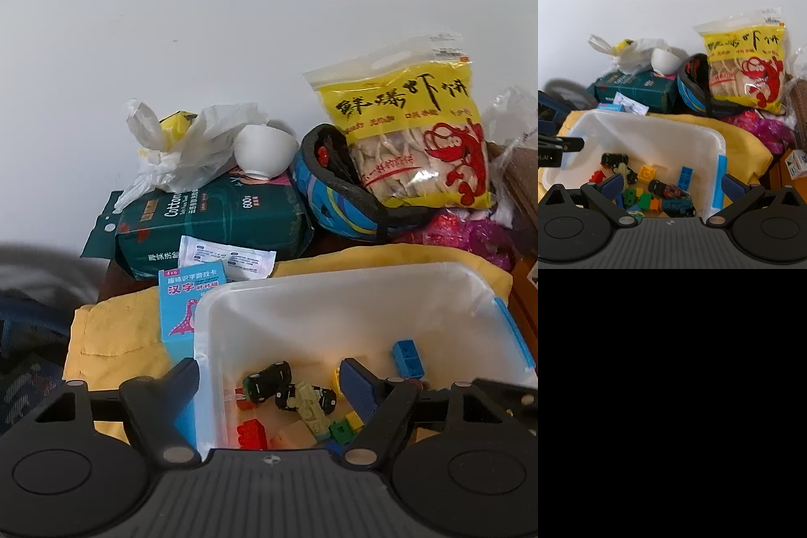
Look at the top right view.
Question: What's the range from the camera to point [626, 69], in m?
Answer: Roughly 0.483 metres.

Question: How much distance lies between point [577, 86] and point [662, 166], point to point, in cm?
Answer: ~79.0 centimetres

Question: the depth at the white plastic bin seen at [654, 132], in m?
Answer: 0.285 metres.

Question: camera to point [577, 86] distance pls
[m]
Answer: Somewhere near 0.781 metres.

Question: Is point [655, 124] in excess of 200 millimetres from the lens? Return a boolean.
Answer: true

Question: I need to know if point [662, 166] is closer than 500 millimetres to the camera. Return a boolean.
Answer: true

